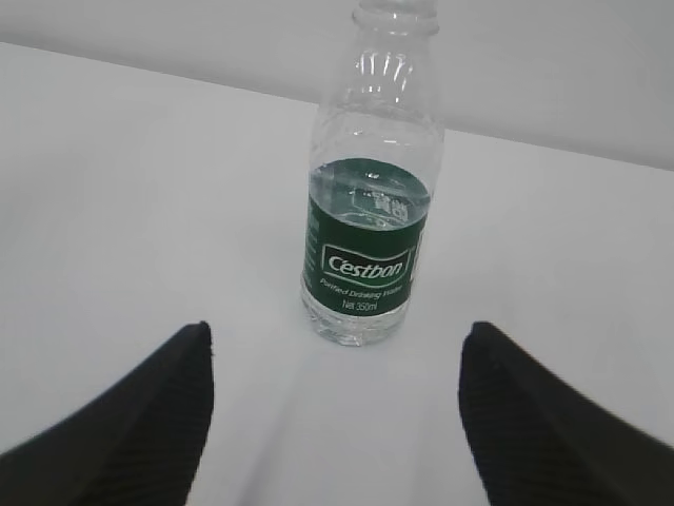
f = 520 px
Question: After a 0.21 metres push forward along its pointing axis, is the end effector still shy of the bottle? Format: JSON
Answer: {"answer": false}

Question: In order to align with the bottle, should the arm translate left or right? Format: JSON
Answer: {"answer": "right"}

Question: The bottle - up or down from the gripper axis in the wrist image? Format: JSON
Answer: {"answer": "up"}

